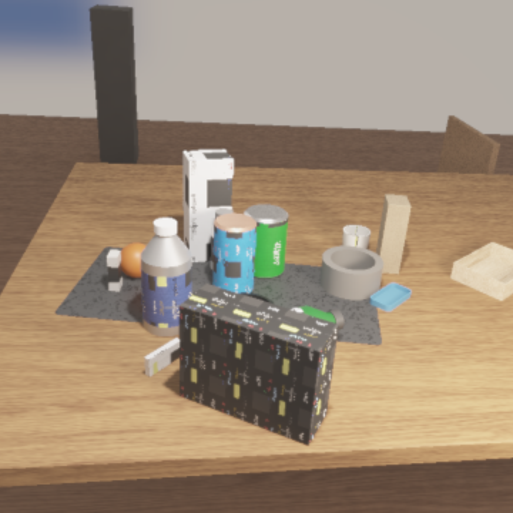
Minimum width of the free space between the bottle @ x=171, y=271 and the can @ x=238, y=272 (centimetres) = 7
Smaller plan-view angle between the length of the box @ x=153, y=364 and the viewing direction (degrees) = 37
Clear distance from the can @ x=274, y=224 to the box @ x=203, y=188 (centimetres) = 3
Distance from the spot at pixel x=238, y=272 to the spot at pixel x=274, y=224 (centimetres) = 10
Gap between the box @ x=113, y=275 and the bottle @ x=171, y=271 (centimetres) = 8
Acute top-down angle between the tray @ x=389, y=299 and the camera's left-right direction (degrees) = 47
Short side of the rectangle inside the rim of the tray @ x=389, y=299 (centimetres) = 4
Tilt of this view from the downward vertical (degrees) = 63
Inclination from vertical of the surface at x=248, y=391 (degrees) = 0
